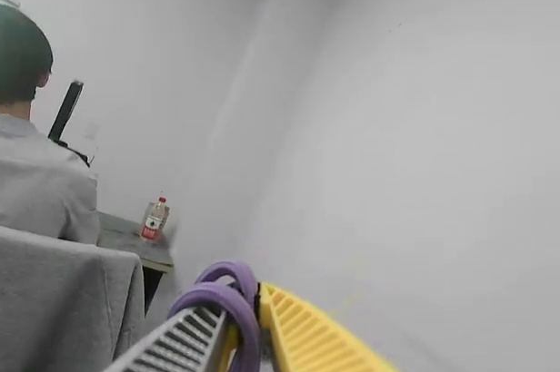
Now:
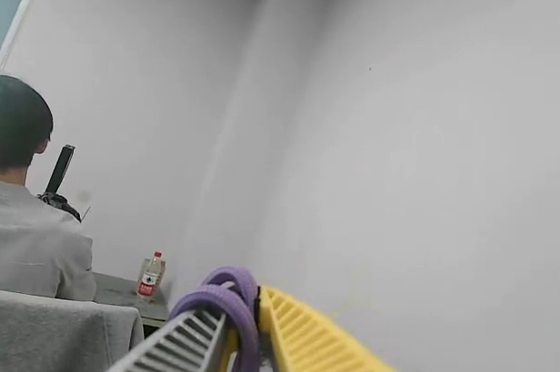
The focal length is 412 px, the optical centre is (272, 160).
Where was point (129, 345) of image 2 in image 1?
[128, 290]
